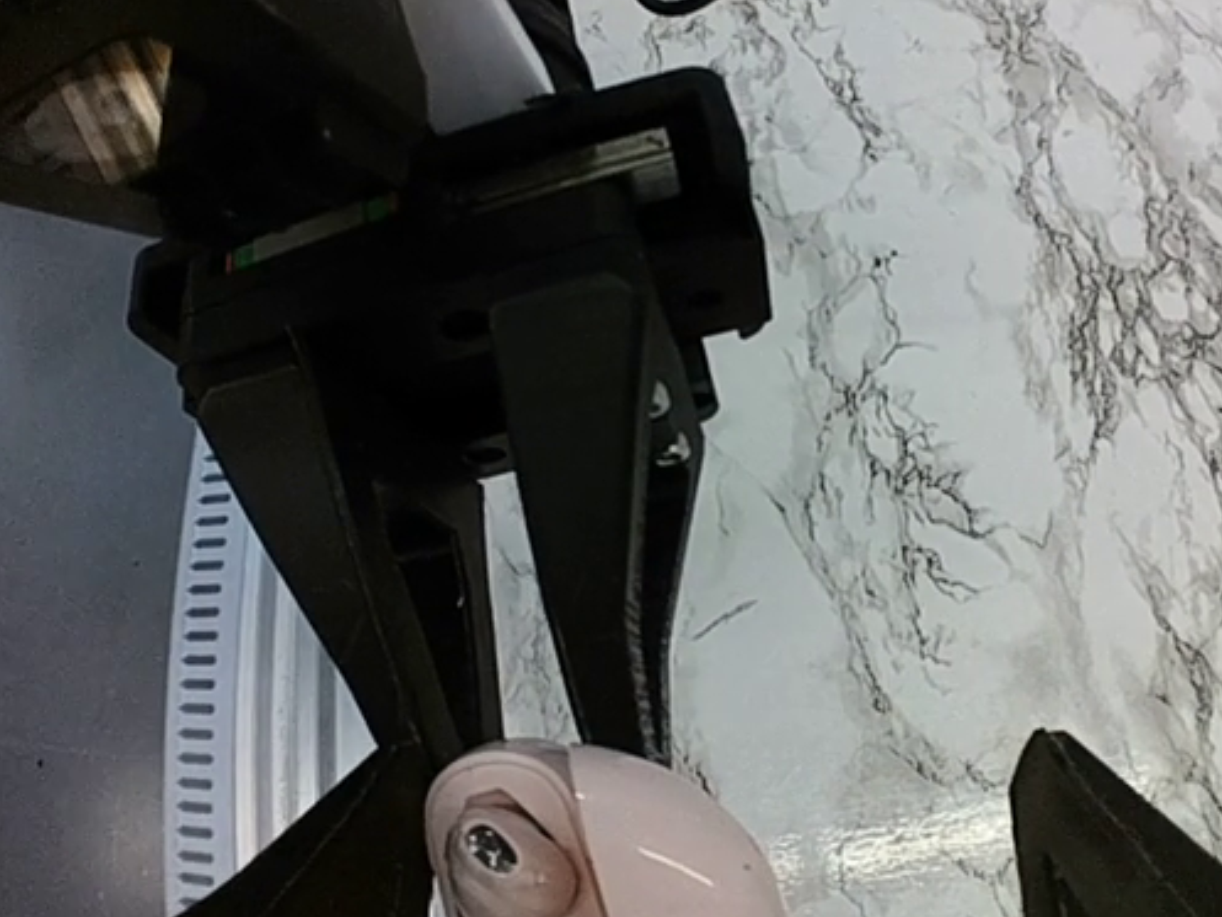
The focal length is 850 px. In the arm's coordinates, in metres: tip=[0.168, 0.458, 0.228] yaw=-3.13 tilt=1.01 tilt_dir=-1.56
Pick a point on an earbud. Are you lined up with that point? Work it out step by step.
Earbud: pixel (515, 883)
Where the gripper would land if lowered straight down: (731, 793)
Gap right in the picture ≈ -0.024 m
Gap up in the picture ≈ -0.013 m
Picture right, in the arm's axes = (cos(yaw), sin(yaw)) = (cos(-3.13), sin(-3.13)) = (-1.000, -0.012)
Picture up, in the arm's axes = (-sin(yaw), cos(yaw)) = (0.012, -1.000)
Move = gap right * picture right + gap up * picture up = -0.024 * (-1.000, -0.012) + (-0.013) * (0.012, -1.000) = (0.024, 0.013) m
New position = tip + move = (0.168, 0.458) + (0.024, 0.013) = (0.192, 0.471) m
Length of the move = sqrt(0.024^2 + 0.013^2) = 0.027 m
Lined up (within 0.02 m)? 0.027 >= 0.02, so no
